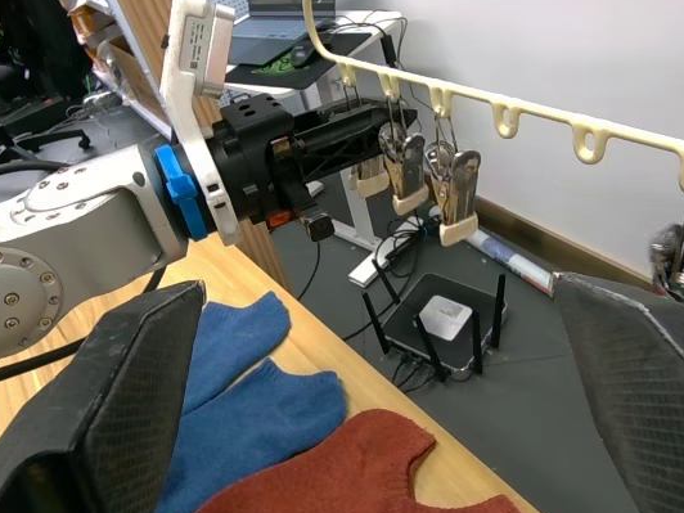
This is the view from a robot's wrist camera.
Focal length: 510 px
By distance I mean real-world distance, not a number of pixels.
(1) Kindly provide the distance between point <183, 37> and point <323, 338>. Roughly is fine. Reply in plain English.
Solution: Around 30 cm, point to point.
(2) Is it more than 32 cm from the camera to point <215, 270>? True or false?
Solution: True
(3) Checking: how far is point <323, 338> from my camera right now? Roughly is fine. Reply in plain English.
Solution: Maybe 46 cm.
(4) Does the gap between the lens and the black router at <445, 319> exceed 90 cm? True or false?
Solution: True
